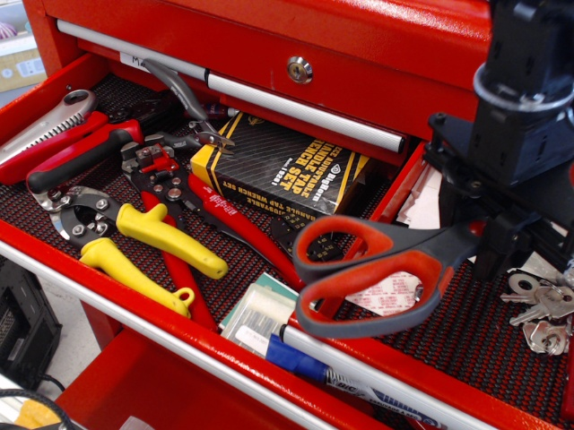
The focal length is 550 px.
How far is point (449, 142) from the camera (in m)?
0.274
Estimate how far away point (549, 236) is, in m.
0.247
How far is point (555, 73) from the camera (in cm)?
20.9
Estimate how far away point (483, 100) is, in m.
0.225
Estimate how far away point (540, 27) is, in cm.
19.7
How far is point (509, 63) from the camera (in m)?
0.216
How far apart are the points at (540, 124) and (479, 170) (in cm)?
3.6
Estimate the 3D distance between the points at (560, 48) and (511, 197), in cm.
8.4
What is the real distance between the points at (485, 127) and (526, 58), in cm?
4.0
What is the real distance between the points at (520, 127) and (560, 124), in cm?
2.4
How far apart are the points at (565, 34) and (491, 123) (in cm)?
4.9
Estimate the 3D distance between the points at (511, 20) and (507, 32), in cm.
0.5
